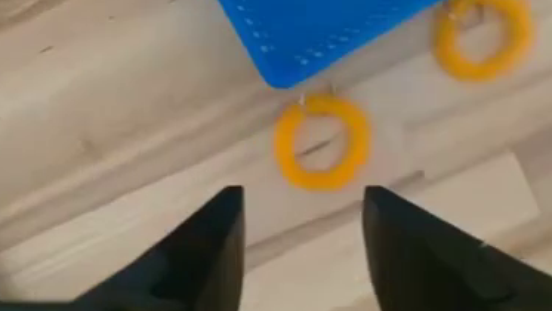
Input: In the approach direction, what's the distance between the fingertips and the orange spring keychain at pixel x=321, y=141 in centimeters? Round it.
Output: 15cm
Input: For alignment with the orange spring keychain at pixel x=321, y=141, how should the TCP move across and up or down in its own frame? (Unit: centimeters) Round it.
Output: right by 2cm, down by 4cm
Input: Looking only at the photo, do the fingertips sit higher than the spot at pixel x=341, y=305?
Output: yes
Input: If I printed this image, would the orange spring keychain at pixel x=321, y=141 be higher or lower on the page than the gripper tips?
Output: higher
